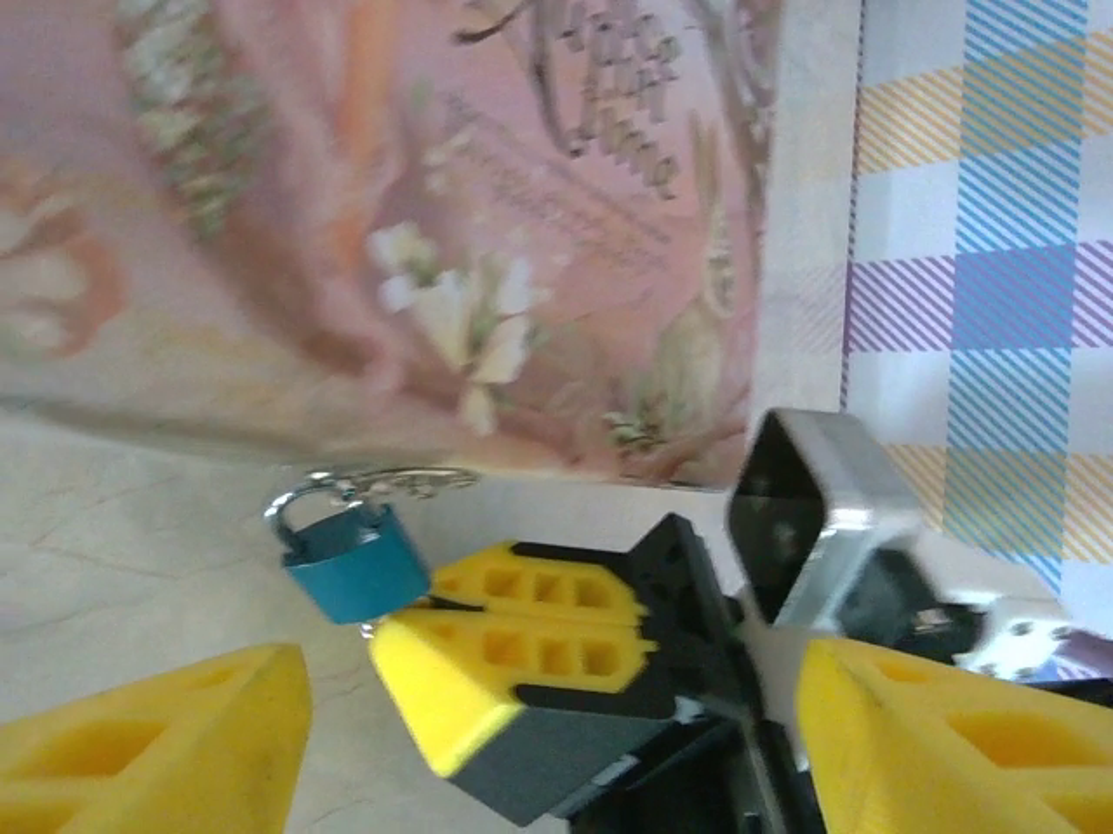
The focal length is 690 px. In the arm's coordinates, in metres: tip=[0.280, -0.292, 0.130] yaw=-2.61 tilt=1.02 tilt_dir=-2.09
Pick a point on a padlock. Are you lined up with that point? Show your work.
Padlock: pixel (357, 560)
Where the gripper would land if lowered vertically: (163, 570)
Gap right in the picture ≈ 0.017 m
Gap up in the picture ≈ 0.005 m
Picture right, in the arm's axes = (cos(yaw), sin(yaw)) = (cos(-2.61), sin(-2.61)) = (-0.862, -0.507)
Picture up, in the arm's axes = (-sin(yaw), cos(yaw)) = (0.507, -0.862)
Move = gap right * picture right + gap up * picture up = 0.017 * (-0.862, -0.507) + 0.005 * (0.507, -0.862) = (-0.012, -0.013) m
New position = tip + move = (0.280, -0.292) + (-0.012, -0.013) = (0.268, -0.305) m
Length of the move = sqrt((-0.012)^2 + (-0.013)^2) = 0.018 m
Lined up (within 0.02 m)? 0.018 < 0.02, so yes
